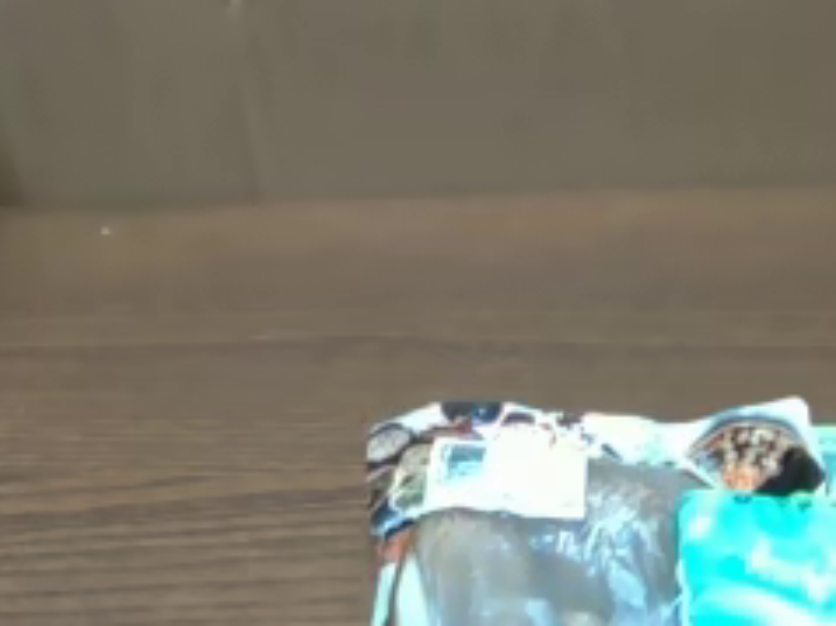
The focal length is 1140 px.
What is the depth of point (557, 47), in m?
0.595
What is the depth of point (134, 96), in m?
0.646
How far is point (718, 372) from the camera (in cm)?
44.9
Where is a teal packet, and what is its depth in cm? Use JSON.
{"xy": [792, 617], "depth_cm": 26.5}
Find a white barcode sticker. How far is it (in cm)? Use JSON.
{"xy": [512, 473], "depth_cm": 34.9}
